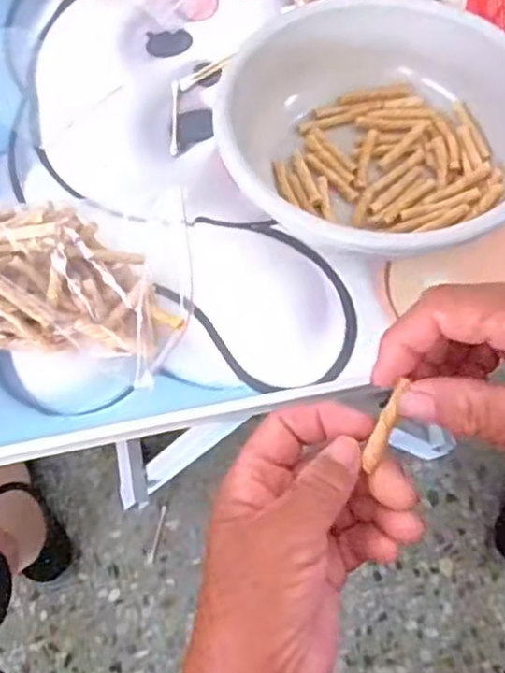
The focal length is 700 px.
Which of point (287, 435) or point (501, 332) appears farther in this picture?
point (287, 435)

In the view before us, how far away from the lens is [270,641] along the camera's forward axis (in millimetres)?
258

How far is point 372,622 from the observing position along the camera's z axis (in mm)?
829

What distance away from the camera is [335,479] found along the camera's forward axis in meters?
0.293

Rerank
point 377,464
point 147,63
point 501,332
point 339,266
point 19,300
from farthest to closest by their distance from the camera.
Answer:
point 147,63, point 339,266, point 19,300, point 377,464, point 501,332

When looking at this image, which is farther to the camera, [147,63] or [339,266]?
[147,63]

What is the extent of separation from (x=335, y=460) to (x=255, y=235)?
19.2 cm

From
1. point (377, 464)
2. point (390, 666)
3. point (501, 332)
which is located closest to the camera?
point (501, 332)

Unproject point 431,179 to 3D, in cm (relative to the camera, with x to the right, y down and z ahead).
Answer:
(11.3, -10.0, 45.3)

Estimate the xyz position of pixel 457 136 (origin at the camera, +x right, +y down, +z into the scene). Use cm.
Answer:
(13.2, -12.9, 46.0)

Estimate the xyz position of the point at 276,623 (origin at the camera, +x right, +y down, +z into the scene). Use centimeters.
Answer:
(0.8, 10.4, 25.9)

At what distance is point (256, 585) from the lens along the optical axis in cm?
26.1

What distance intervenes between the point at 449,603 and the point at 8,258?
2.250 ft

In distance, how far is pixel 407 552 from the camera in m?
0.868

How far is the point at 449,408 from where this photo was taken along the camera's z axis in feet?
0.886

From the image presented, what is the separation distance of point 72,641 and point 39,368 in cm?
53.8

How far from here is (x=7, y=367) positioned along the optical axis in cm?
40.9

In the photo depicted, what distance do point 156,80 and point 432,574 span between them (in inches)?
25.62

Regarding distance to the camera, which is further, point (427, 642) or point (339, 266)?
point (427, 642)

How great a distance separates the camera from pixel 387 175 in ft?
1.495

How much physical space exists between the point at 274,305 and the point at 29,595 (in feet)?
1.949

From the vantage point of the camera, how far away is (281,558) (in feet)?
0.872

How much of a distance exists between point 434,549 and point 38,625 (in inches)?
18.90
